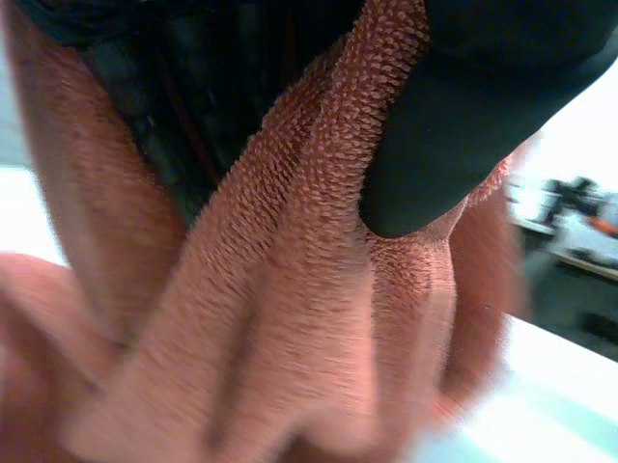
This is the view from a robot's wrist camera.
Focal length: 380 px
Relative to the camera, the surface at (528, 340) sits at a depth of 47.4 centimetres.
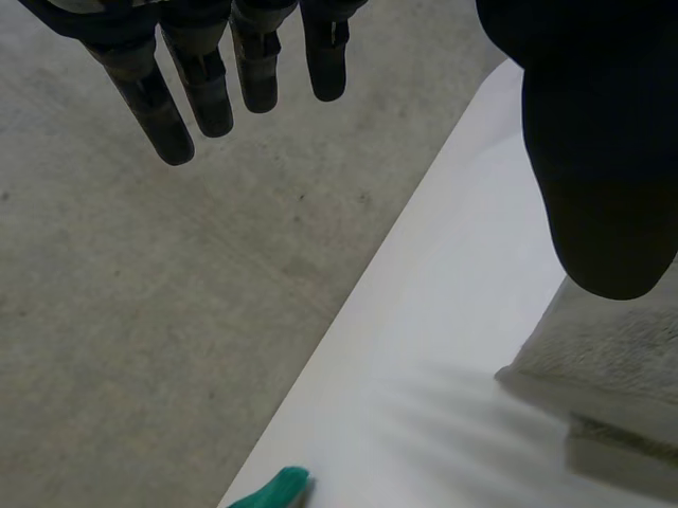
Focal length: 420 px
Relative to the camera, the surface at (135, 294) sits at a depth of 60.2 centimetres.
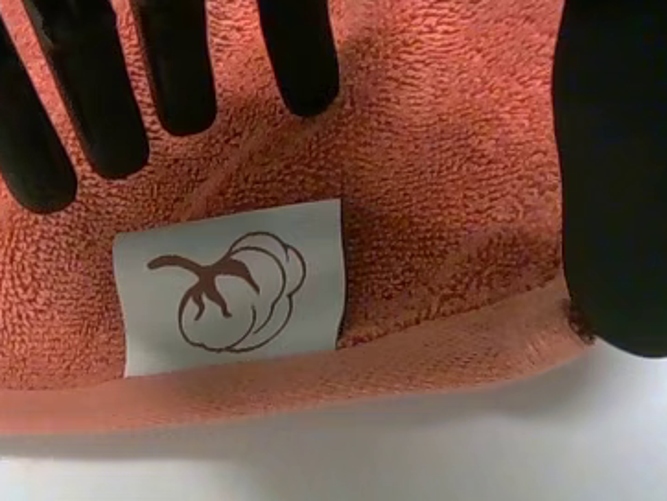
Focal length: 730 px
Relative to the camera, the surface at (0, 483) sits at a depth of 17.0 centimetres.
